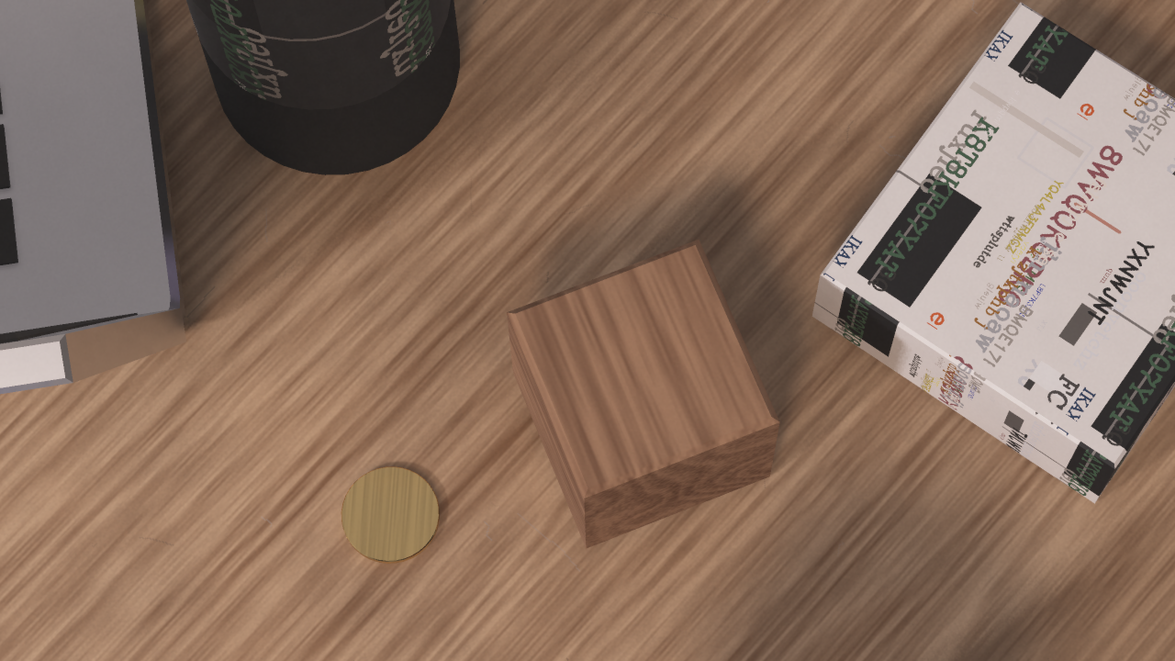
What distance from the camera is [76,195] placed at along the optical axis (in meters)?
0.685

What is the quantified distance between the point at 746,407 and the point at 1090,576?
0.314ft

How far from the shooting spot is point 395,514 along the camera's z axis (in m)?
0.670

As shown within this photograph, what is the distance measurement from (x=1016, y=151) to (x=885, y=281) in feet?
0.144

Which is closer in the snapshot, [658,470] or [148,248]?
[658,470]

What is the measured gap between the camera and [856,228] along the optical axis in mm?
662

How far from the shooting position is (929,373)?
26.28 inches

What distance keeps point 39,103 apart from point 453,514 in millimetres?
140

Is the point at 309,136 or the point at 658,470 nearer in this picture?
the point at 658,470

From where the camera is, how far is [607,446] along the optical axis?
0.629 m

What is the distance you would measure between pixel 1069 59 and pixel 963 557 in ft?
0.386

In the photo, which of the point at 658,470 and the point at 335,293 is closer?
the point at 658,470

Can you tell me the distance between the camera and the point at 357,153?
0.689m

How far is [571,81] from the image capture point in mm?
707

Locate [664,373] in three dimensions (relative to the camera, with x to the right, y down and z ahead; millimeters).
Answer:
(17, 9, 635)

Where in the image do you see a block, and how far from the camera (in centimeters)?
(643, 393), 63.3 centimeters

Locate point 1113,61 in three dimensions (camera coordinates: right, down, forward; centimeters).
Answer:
(12.2, -6.2, 67.5)

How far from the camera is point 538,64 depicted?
70.8 cm
